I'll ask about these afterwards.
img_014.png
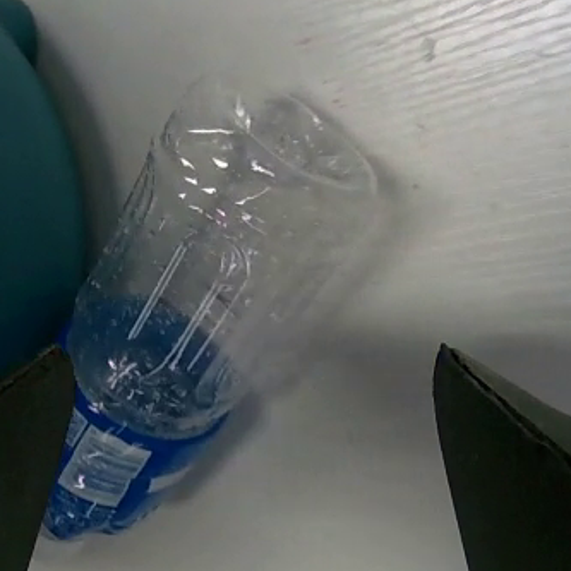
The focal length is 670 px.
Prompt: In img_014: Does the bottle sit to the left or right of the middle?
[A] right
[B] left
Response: [B] left

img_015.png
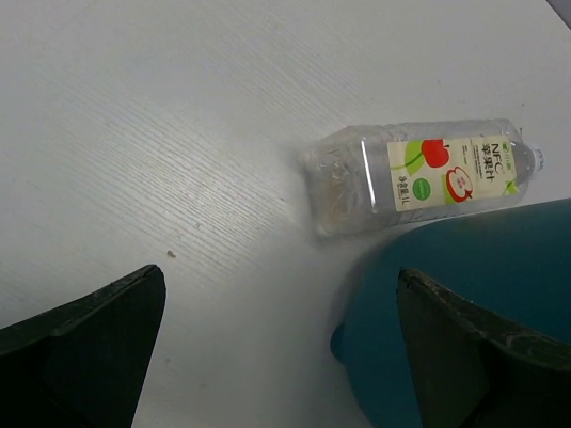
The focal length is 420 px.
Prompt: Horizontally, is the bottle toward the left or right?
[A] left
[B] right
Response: [B] right

